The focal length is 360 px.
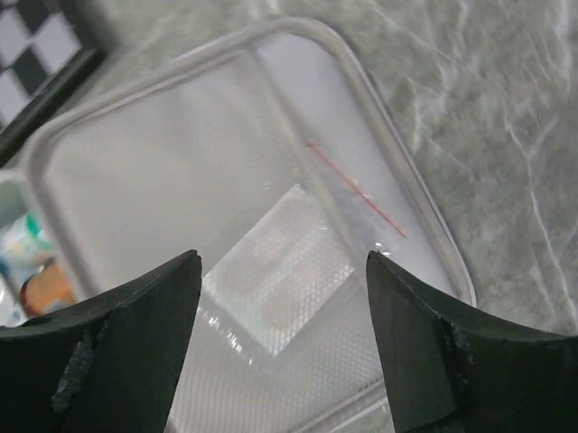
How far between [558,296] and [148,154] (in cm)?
28.2

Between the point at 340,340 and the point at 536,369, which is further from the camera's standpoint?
the point at 340,340

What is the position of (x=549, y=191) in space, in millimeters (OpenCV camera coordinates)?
(161, -15, 222)

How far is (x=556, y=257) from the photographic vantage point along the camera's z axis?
0.226 meters

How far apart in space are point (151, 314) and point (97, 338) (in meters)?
0.026

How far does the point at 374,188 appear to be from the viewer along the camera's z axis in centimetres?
25.1

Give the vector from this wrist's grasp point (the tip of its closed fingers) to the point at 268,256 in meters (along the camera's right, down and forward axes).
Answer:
(-0.012, 0.008, 0.077)

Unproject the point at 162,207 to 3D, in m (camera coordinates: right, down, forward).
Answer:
(-0.085, -0.004, 0.225)

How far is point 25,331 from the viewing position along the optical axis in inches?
2.50

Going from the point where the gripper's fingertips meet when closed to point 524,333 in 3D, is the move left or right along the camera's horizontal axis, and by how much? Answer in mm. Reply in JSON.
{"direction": "right", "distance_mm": 48}

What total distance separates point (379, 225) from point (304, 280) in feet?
0.225

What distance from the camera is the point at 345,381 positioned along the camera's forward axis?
231mm

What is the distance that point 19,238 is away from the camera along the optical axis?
0.921 ft

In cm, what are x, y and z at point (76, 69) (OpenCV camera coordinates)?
(-17.8, -11.8, 28.3)

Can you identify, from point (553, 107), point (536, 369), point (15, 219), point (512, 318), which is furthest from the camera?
point (15, 219)

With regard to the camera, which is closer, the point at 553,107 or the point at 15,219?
the point at 553,107

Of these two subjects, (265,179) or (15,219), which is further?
(15,219)

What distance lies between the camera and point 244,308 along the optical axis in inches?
8.74

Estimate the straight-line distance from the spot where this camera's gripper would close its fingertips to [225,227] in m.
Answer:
0.087

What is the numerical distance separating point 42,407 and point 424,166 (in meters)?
0.232

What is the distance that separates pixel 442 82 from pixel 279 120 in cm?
11.1

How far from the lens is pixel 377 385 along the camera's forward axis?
23.0cm

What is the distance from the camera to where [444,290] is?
0.803ft

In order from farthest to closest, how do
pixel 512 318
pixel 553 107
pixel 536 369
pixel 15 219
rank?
pixel 15 219 > pixel 512 318 > pixel 553 107 > pixel 536 369

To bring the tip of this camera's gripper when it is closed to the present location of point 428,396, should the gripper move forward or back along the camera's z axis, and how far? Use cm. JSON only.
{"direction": "back", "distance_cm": 7.0}

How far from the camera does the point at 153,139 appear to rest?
0.747 ft

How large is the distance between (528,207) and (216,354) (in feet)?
0.722
